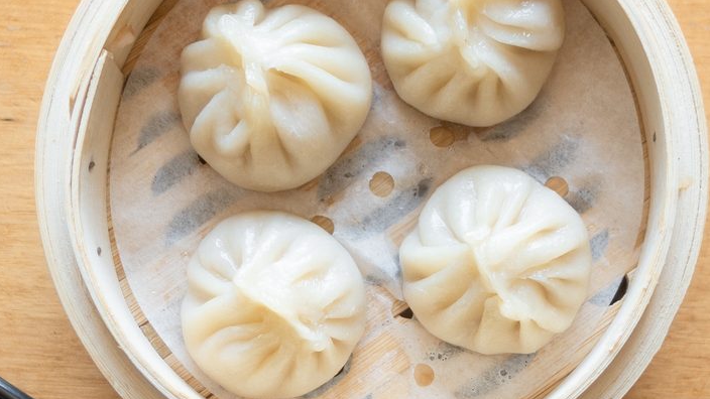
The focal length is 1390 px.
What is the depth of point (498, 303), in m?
0.32
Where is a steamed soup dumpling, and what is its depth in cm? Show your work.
Position in the image: (272, 94)
Opposite edges: (181, 107), (370, 77)
Span in pixels = √((370 - 181)² + (107 - 77)²) = 191 px
Physical span ≈ 4.5 cm
Distance = focal length × physical span / span in pixels = 1390 × 4.5 / 191 = 32.7 cm
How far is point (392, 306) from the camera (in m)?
0.34
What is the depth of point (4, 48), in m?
0.35
